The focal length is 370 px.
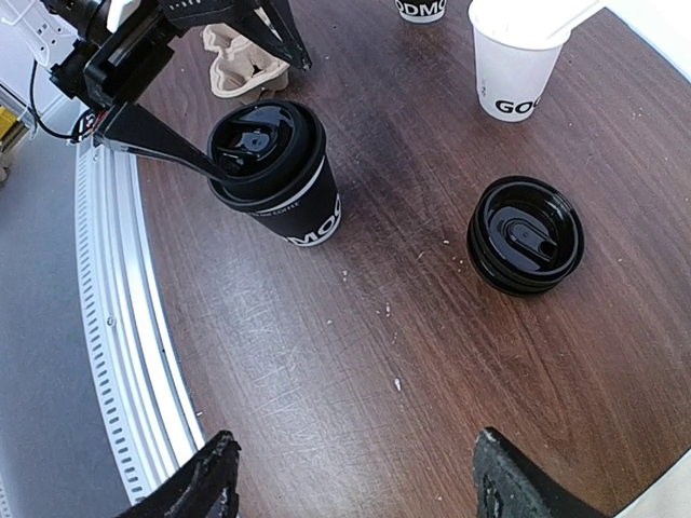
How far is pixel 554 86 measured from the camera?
334 mm

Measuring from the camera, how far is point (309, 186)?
0.238 metres

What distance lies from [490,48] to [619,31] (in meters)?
0.308

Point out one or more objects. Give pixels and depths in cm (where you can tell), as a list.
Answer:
- takeout coffee (275, 174): 21.7 cm
- white cup (518, 65): 25.1 cm
- black cup (421, 10)

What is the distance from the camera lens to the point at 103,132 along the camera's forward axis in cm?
14.8

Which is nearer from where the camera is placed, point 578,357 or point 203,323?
point 578,357

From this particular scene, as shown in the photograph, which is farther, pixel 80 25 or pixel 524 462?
pixel 80 25

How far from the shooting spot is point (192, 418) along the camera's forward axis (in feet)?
0.982

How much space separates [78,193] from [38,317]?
194mm

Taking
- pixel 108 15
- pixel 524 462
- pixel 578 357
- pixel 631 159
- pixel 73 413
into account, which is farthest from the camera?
pixel 73 413

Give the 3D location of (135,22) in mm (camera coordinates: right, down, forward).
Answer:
(-106, -115, 133)

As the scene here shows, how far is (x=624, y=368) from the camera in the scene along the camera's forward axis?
0.772 ft

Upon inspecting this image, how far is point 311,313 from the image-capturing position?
1.017 ft

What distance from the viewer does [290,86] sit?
1.339ft

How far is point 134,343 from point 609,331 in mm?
456

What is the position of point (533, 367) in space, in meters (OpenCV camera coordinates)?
(0.144, 0.088, 0.256)

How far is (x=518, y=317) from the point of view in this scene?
0.272m

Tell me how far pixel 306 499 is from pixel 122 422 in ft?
0.700
